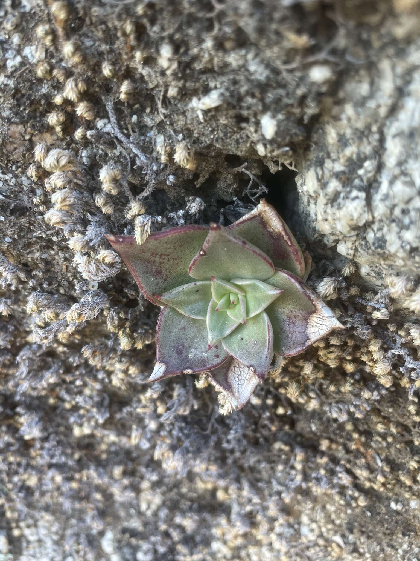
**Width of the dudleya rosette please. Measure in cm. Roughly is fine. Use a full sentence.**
The dudleya rosette has a width of 6 centimeters.

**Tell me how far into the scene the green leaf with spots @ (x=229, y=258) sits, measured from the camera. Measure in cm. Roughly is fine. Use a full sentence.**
In camera coordinates, the green leaf with spots @ (x=229, y=258) has a depth of 13 centimeters.

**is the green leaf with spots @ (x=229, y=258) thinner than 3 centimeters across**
yes

